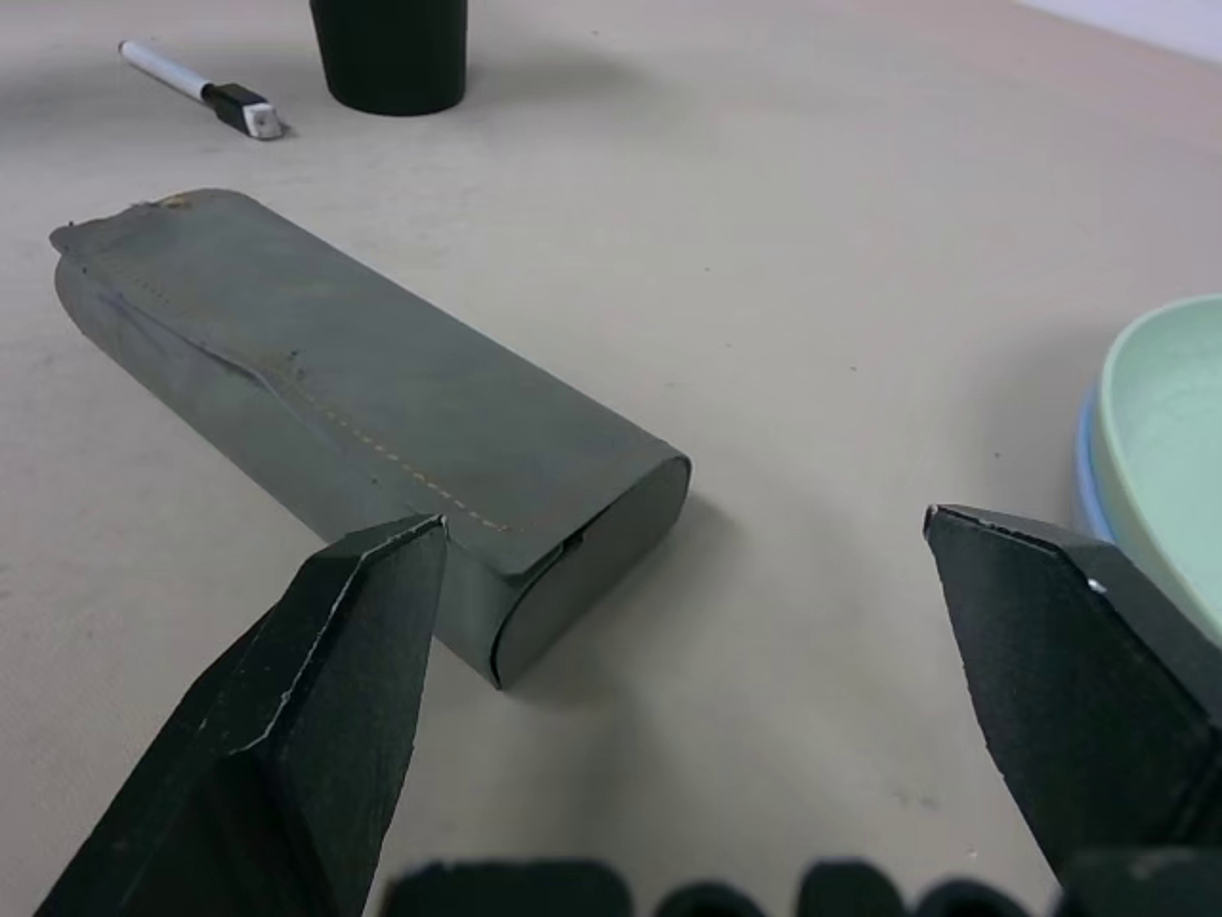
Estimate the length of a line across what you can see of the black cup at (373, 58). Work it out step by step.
Physical span ≈ 5.4 cm
Edge pixels: (323, 58), (464, 58)
Span in pixels = 464 - 323 = 141 px
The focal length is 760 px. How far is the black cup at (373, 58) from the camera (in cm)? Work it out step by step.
Depth = focal length × physical span / span in pixels = 760 × 5.4 / 141 = 29.1 cm
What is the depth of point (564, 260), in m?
0.232
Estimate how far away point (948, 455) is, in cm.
18.7
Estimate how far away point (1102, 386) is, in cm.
16.2
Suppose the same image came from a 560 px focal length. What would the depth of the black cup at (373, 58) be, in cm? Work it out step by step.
Depth = focal length × physical span / span in pixels = 560 × 5.4 / 141 = 21.4 cm
